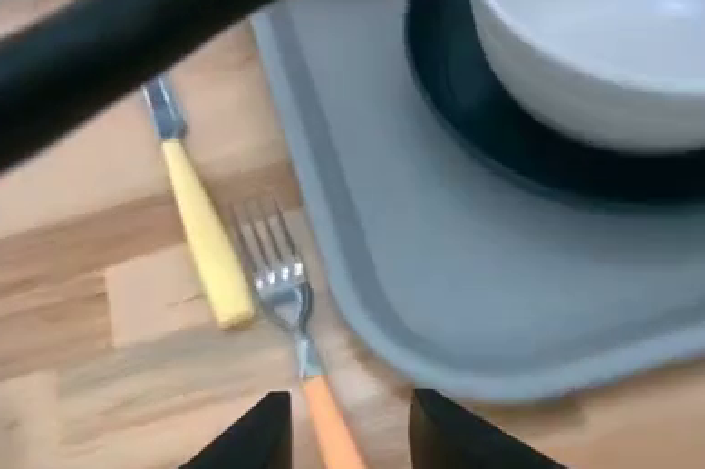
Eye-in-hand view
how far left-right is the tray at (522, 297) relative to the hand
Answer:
right 8.3 centimetres
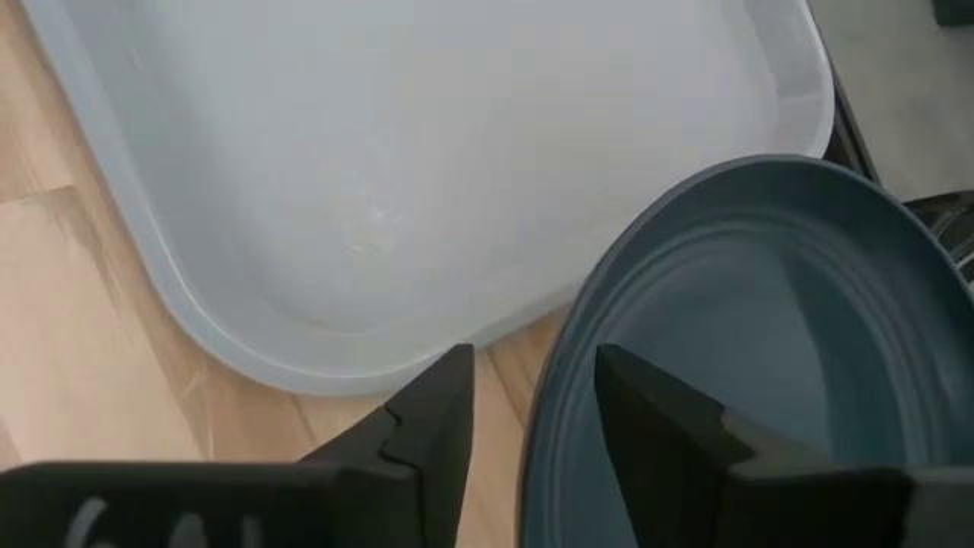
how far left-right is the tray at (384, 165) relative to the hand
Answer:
left 5.5 centimetres
